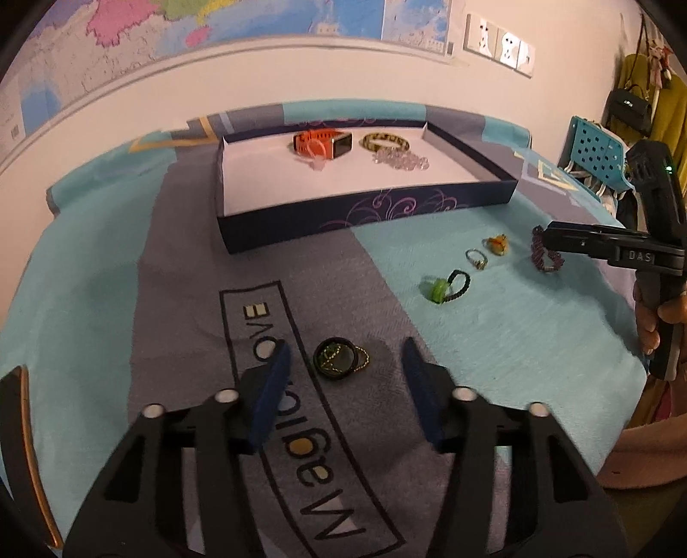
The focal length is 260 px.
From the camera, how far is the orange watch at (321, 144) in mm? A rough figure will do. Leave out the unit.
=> 256
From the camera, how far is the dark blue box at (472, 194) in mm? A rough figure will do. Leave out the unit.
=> 221
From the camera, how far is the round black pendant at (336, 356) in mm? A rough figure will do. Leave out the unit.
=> 127
